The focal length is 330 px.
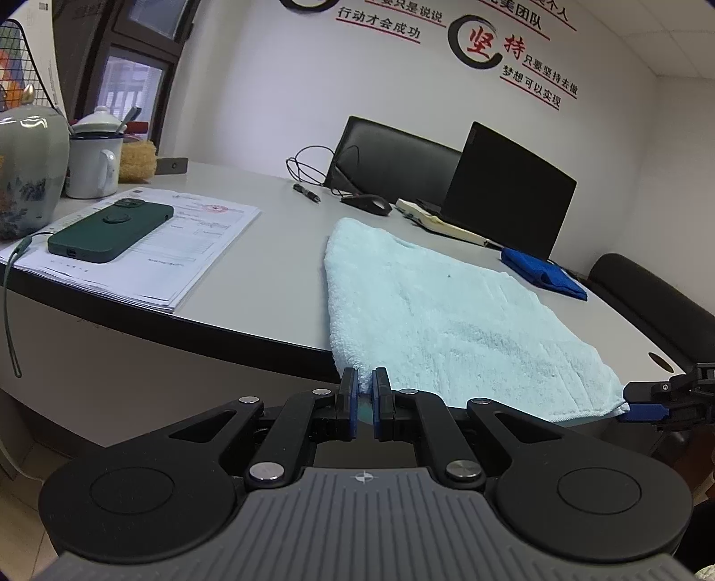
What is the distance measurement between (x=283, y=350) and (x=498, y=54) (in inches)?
89.08

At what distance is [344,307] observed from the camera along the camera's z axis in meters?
0.239

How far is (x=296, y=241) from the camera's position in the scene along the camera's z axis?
0.378m

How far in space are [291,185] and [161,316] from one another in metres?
0.609

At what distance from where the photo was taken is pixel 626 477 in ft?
0.148

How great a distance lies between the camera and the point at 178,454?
59mm

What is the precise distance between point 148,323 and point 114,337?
0.151ft

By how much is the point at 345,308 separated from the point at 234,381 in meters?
0.093

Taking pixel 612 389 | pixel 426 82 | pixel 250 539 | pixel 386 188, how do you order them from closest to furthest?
pixel 250 539 < pixel 612 389 < pixel 386 188 < pixel 426 82

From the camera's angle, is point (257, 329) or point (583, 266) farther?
point (583, 266)

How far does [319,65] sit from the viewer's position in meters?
1.561

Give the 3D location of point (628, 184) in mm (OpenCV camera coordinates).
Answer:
(2173, -903, 2042)

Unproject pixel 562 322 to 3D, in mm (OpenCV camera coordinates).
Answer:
(259, 38, 389)

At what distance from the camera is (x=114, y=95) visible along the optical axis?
0.906 m

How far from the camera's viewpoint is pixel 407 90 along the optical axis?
168.2cm

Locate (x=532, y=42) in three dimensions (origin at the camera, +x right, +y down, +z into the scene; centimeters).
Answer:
(110.0, -166.8, 155.5)

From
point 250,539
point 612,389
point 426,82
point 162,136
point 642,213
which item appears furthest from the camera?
point 642,213

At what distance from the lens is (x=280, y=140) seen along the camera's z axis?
173.0 centimetres

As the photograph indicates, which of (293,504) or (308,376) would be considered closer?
(293,504)

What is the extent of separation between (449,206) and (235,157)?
1.553 metres

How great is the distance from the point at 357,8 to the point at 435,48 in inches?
20.64

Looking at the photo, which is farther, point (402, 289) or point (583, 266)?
point (583, 266)

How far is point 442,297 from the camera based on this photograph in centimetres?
30.8
